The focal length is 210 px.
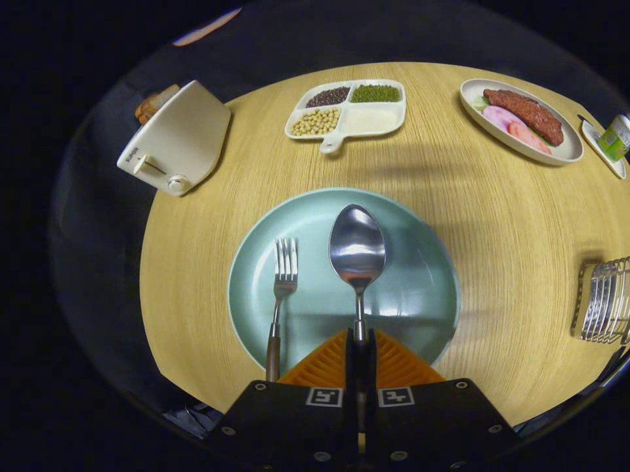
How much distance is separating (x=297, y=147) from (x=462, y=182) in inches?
8.51

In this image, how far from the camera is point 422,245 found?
0.160m

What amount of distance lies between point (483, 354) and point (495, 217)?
15.7 cm

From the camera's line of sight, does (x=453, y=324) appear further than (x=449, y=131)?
No

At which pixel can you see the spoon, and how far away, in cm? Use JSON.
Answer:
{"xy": [357, 248], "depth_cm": 16.2}

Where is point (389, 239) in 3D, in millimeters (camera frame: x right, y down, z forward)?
(65, 3, 180)

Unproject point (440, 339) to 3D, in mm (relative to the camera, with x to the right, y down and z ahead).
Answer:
(95, 96, 131)

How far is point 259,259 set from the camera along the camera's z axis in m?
0.219

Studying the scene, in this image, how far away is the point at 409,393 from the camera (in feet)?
0.181

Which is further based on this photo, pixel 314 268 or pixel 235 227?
pixel 235 227

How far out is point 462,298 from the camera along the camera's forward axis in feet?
0.489

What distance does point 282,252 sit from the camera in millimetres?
218

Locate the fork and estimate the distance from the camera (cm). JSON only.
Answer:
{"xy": [283, 281], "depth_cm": 20.9}

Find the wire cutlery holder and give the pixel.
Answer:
[615, 301]

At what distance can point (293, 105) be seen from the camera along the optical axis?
0.316m

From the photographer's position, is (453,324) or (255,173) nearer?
(453,324)

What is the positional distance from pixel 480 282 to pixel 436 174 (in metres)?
0.134

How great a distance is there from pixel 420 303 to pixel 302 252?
12.4 centimetres

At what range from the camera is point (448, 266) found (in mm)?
139

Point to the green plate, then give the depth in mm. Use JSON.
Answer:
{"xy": [422, 275], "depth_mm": 160}

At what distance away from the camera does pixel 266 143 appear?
0.304 meters
